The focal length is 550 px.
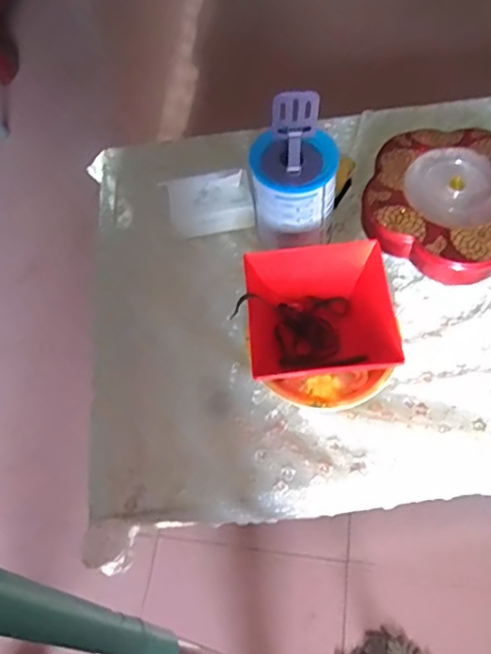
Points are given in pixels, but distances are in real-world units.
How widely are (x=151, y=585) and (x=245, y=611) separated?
20.2cm

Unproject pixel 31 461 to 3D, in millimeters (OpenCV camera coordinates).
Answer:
(-492, 310, 1280)

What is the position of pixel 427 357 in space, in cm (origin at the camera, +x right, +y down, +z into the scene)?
(27.5, 4.6, 82.4)

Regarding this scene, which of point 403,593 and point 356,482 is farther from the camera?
point 403,593

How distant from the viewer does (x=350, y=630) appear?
111.3cm

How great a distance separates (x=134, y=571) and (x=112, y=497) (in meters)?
0.48

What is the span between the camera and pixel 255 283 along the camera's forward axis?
814 millimetres

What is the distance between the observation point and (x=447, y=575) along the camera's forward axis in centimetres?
111.5

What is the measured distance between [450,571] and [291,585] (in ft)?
1.07

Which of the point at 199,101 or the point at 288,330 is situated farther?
the point at 199,101

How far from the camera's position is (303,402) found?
796 mm

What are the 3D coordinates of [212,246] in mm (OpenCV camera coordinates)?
(-58, -142, 963)

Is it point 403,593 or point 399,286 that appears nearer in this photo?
point 399,286

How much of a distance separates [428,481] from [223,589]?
0.56 metres

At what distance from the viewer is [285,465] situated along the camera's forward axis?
77.8 cm

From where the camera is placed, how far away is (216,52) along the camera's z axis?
1875 millimetres

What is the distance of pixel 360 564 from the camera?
3.800 ft

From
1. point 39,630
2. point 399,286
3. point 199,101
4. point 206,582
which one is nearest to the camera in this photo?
point 39,630

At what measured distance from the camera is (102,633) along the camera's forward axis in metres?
0.39

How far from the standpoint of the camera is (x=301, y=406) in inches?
31.26

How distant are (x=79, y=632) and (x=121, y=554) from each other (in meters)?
0.56

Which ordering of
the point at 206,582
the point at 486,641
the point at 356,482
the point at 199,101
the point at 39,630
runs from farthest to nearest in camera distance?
the point at 199,101
the point at 206,582
the point at 486,641
the point at 356,482
the point at 39,630

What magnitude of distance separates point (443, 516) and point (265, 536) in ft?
1.25
